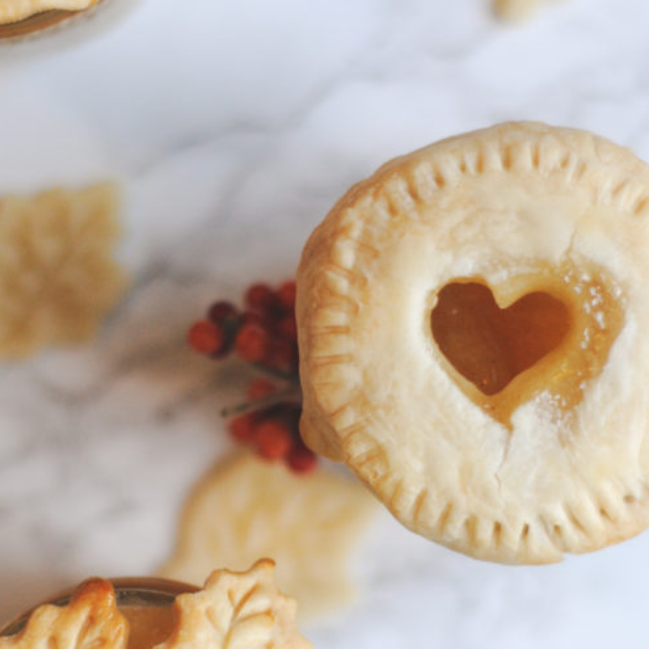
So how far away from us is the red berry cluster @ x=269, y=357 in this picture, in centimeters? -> ~45.3 cm
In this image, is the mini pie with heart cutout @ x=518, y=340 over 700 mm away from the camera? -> no
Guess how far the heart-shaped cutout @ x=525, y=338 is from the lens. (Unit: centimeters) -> ~42.1 cm
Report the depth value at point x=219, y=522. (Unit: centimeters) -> ~45.9 cm
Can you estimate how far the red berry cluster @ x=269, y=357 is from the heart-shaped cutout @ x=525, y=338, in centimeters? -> ~6.5 cm
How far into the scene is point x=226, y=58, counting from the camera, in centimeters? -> ~46.3 cm
